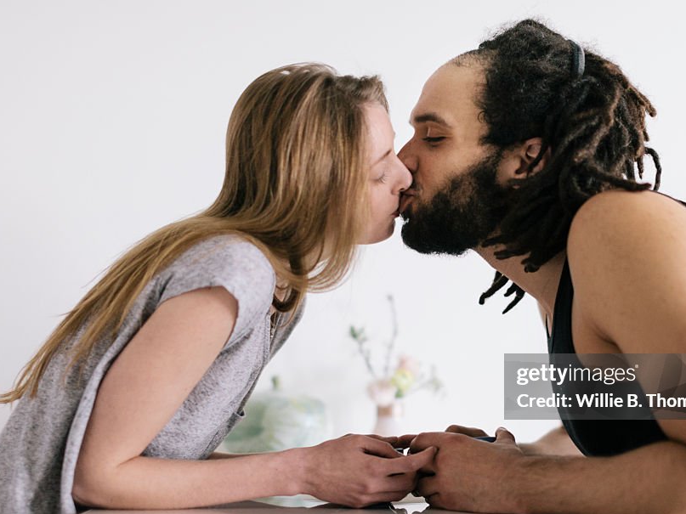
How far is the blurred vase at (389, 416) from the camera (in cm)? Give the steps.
Edge pixels: (388, 402), (388, 436)
True size ~ 11.9 cm
Apparent size = 436 - 402 = 34 px
Focal length ~ 810 px
Distance = focal length * true size / apparent size = 810 * 11.9 / 34 = 283.5 cm
